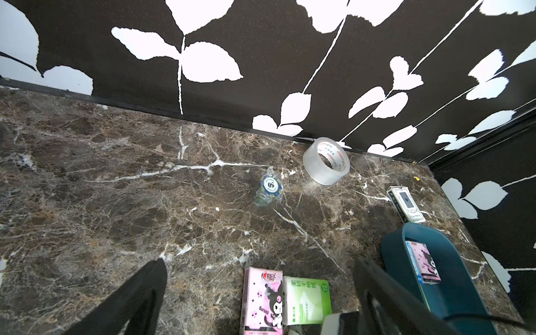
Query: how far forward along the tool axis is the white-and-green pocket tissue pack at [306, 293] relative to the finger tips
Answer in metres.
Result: 0.099 metres ahead.
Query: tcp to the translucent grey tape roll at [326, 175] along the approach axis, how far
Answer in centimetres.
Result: The translucent grey tape roll at [326, 175] is 29.4 centimetres ahead.
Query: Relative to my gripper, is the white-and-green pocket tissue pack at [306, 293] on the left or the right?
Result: The white-and-green pocket tissue pack at [306, 293]? right.
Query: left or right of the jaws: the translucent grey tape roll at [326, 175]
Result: The answer is right.
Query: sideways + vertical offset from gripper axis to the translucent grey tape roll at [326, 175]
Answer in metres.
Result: To center the translucent grey tape roll at [326, 175] on the tool axis, the gripper moves 0.139 metres right and 0.121 metres down.
